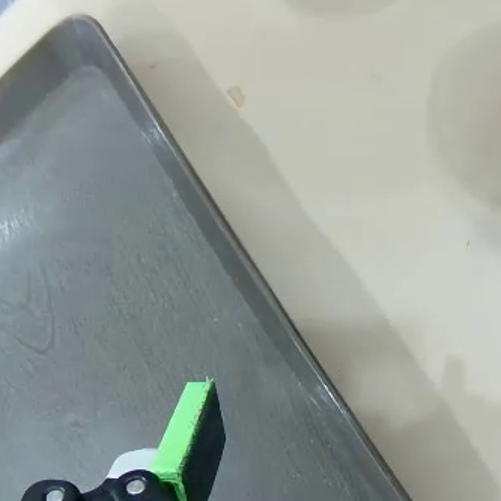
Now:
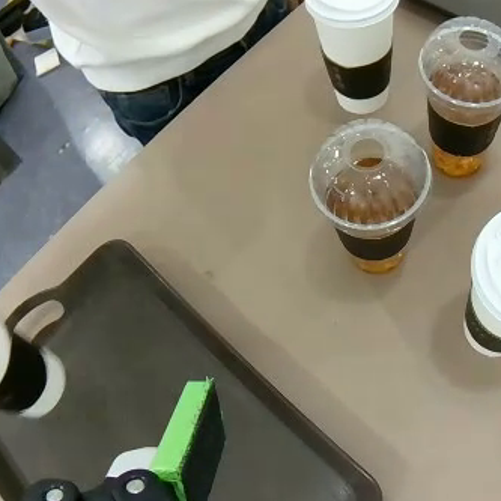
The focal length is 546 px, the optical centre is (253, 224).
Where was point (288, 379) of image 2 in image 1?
[351, 336]
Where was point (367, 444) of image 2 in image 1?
[470, 492]
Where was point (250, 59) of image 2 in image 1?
out of view
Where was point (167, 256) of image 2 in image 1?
[169, 53]
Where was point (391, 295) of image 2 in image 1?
out of view
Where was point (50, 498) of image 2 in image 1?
on the gripper
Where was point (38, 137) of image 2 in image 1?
out of view
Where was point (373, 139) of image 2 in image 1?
out of view
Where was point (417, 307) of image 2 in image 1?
out of view
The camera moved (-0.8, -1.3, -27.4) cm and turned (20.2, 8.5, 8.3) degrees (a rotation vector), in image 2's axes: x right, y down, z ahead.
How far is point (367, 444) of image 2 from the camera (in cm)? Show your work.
Same point in image 1: (470, 492)
Lens distortion: too large to triangulate
Depth by eye ≈ 45.5 cm
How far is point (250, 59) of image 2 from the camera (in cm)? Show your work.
Same point in image 1: out of view, so can't triangulate
Depth by eye ≈ 68.0 cm
